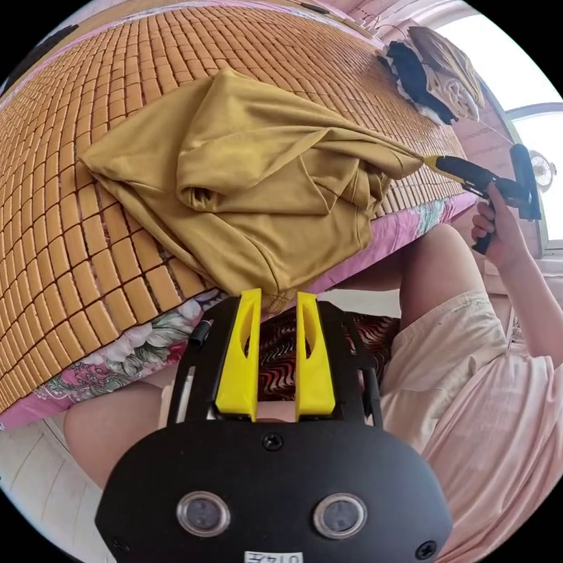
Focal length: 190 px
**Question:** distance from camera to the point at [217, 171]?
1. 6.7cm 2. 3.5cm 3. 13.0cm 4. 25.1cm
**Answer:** 3

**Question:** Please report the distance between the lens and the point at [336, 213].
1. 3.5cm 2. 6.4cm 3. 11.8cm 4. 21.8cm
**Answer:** 4

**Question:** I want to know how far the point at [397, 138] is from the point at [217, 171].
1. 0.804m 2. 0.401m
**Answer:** 2

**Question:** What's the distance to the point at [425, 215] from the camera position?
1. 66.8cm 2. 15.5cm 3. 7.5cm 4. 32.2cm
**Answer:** 4

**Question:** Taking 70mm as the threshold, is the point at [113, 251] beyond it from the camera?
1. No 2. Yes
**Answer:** 2

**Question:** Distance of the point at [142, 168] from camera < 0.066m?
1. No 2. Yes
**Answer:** 1

